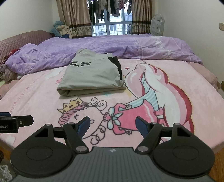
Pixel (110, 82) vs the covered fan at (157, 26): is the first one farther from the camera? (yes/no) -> No
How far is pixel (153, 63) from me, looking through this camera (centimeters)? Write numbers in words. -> Fifty-seven centimetres
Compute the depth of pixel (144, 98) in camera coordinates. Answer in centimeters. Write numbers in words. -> Thirty-two centimetres
